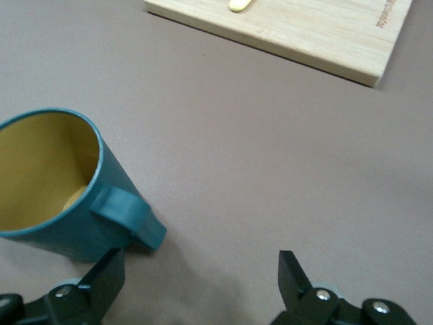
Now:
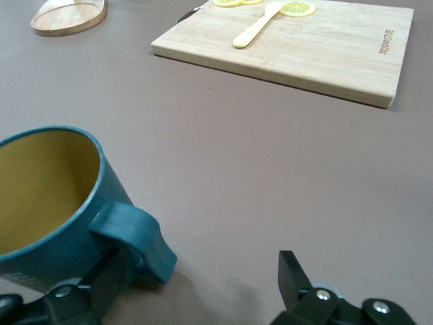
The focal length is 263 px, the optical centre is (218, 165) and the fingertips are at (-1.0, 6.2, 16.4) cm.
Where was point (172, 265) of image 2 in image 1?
[162, 236]
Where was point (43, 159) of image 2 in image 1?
[45, 135]
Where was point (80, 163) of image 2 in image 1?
[78, 138]
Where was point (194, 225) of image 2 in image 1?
[183, 192]
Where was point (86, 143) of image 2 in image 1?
[84, 125]
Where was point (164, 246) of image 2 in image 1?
[154, 221]
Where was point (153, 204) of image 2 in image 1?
[146, 171]
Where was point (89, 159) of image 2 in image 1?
[88, 138]
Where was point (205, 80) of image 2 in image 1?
[199, 45]
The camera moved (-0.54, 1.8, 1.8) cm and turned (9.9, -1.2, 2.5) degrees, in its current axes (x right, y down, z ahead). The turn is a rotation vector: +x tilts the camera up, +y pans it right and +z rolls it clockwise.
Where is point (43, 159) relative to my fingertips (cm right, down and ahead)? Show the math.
Same point in image 1: (45, 135)
Lens distortion: small
Corrected for the turn = (45, 135) rotated by (-9.9, 1.2, -2.5) degrees = (53, 188)
Parallax in y = 188 - 159 = 29 px
Pixels from centre = 188 - 165 = 23 px
Depth = (focal length * move down - pixels from centre * move ahead) / parallax = (263 * 1.8 - 23 * 1.8) / 29 = (473.4 - 41.4) / 29 = 432 / 29 = 14.9 cm
Right of the camera = (x - centre x) * depth / focal length = (43 - 218) * 14.9 / 263 = -9.9 cm
Down from the camera = (y - centre y) * depth / focal length = (159 - 165) * 14.9 / 263 = -0.3 cm
Offset = (right, down, depth) - fingertips = (-9.9, -0.3, 14.9) - (-1.0, 6.2, 16.4) = (-8.9, -6.5, -1.5) cm
Between the fingers? no
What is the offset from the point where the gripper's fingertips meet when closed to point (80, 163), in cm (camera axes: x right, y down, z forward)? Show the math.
Same point in image 1: (78, 138)
Lens distortion: small
Corrected for the turn = (78, 138) rotated by (-9.9, 1.2, -2.5) degrees = (85, 190)
Parallax in y = 190 - 163 = 27 px
Pixels from centre = 190 - 165 = 25 px
Depth = (focal length * move down - pixels from centre * move ahead) / parallax = (263 * 1.8 - 25 * 1.8) / 27 = (473.4 - 45) / 27 = 428.4 / 27 = 15.9 cm
Right of the camera = (x - centre x) * depth / focal length = (80 - 218) * 15.9 / 263 = -8.3 cm
Down from the camera = (y - centre y) * depth / focal length = (163 - 165) * 15.9 / 263 = -0.1 cm
Offset = (right, down, depth) - fingertips = (-8.3, -0.1, 15.9) - (-1.0, 6.2, 16.4) = (-7.3, -6.3, -0.5) cm
Between the fingers? no
